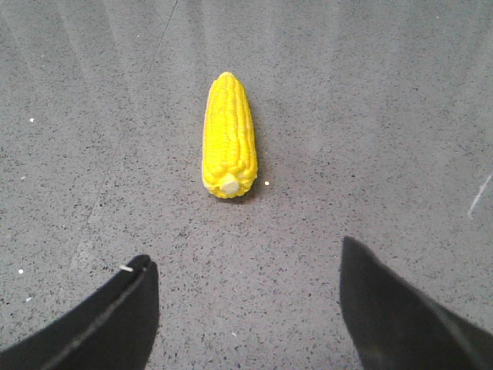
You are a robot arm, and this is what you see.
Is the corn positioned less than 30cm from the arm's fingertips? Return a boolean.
True

